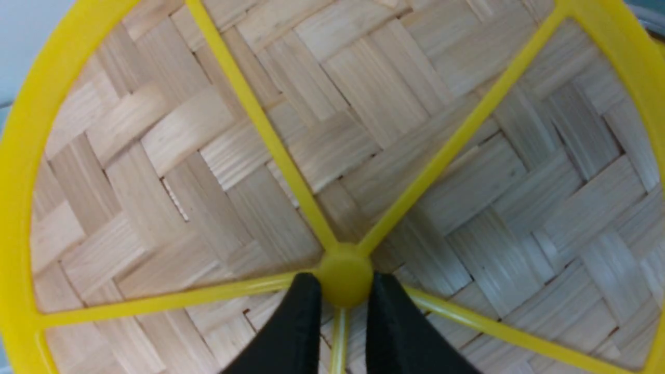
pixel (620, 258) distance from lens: 131mm.
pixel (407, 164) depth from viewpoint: 126mm.
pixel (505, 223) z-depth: 130mm.
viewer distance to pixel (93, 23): 135mm.
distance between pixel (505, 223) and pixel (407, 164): 32mm.
